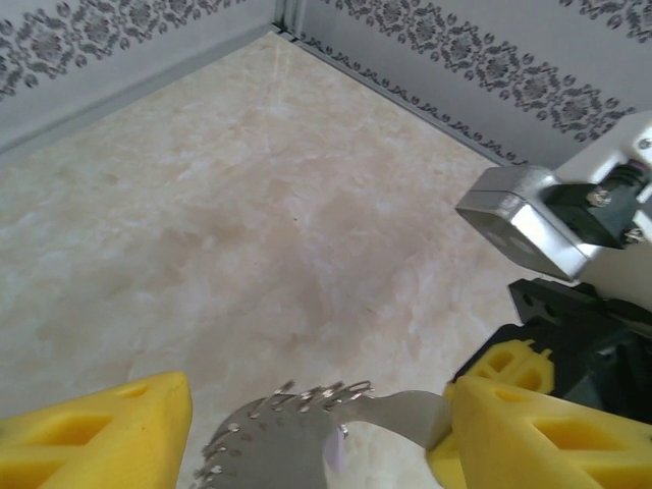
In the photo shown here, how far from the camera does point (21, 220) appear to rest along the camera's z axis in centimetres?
37.8

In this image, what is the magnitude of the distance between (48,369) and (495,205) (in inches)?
13.45

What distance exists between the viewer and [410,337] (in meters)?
0.384

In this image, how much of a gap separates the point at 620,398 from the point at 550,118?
533mm

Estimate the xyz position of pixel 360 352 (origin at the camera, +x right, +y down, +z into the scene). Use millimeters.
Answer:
(37, 96, 367)

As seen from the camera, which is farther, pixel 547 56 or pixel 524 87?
pixel 524 87

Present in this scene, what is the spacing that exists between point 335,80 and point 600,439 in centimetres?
60.2

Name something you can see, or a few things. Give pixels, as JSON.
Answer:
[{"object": "ring", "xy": [270, 454]}]

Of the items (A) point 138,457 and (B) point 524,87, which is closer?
(A) point 138,457

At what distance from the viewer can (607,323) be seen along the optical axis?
0.146 meters

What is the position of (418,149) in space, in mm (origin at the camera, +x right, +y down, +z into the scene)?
(135, -134, 544)

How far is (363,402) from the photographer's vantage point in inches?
5.94

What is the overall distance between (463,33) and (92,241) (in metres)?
0.548

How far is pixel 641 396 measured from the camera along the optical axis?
0.452 feet

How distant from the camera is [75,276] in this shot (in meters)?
0.357

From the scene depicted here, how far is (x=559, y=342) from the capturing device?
15.0 cm

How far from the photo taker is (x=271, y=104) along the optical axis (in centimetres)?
54.0

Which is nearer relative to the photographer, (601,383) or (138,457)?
(138,457)
